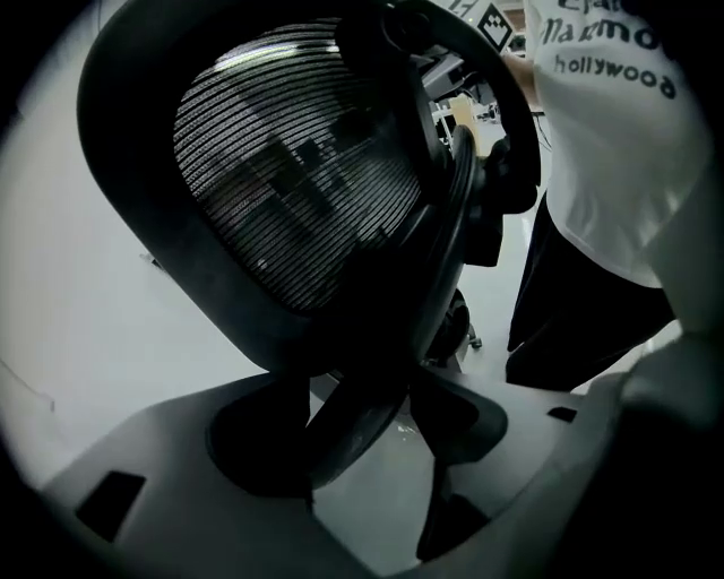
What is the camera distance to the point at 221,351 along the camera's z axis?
727 mm

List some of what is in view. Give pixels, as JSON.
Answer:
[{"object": "backrest", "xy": [304, 191]}]

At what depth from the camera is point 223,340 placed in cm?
75.4
